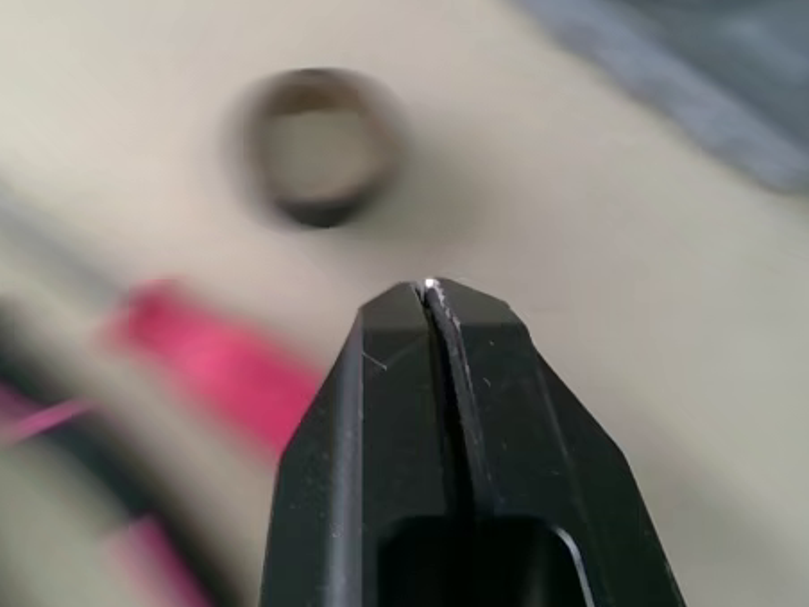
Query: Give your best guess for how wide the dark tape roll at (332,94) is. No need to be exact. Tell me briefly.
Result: My estimate is 0.04 m.
